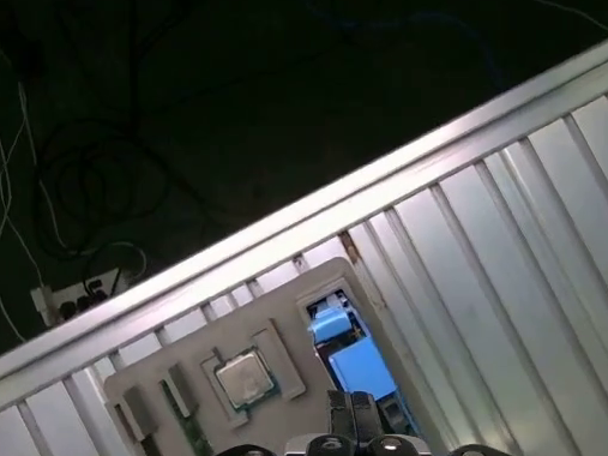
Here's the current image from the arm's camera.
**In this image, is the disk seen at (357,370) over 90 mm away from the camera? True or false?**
True.

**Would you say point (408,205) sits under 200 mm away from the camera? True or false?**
False.

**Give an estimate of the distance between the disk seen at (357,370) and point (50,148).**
1272 mm.

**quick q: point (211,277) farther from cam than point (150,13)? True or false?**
False.

